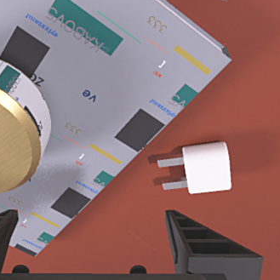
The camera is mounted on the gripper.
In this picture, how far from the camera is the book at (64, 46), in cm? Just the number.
20.0
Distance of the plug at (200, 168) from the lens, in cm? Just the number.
24.9
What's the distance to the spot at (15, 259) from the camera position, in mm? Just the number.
347
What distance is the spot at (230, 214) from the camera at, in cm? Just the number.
30.1
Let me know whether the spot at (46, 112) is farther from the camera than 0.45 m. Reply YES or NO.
NO
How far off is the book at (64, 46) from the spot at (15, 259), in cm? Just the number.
23.7
